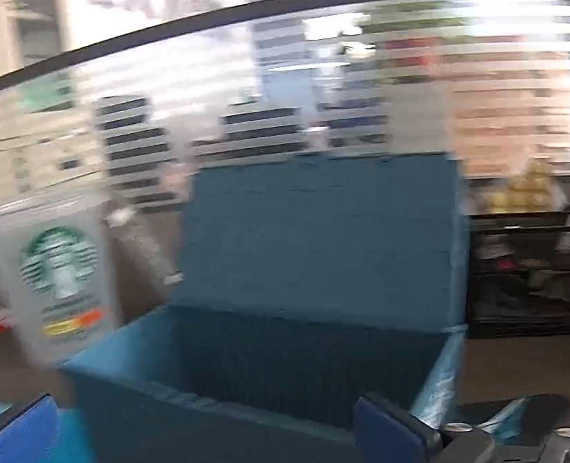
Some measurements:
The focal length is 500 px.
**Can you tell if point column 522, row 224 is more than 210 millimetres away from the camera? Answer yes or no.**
Yes

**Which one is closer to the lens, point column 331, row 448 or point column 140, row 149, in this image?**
Point column 331, row 448

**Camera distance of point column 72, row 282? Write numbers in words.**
Four hundred eighty-two millimetres

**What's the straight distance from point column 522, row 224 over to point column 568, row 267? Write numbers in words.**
Sixty-three millimetres

